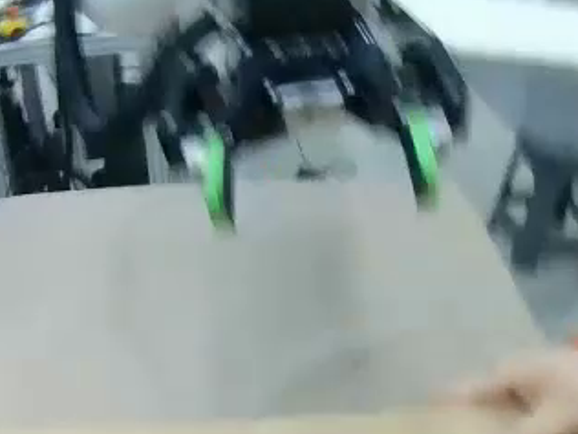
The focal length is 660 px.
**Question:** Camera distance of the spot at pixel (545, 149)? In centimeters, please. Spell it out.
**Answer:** Two hundred centimetres

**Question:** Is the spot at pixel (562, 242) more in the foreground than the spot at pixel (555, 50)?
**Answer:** No

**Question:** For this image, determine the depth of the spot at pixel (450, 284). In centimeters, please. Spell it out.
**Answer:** Sixty-three centimetres

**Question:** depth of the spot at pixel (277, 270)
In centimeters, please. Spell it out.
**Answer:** Sixty-five centimetres

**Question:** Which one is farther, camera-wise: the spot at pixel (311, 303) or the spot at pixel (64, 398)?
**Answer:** The spot at pixel (311, 303)

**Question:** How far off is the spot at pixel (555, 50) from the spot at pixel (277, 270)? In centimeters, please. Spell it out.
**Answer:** One hundred three centimetres

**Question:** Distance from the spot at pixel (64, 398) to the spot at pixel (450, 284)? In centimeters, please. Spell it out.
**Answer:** Thirty-seven centimetres

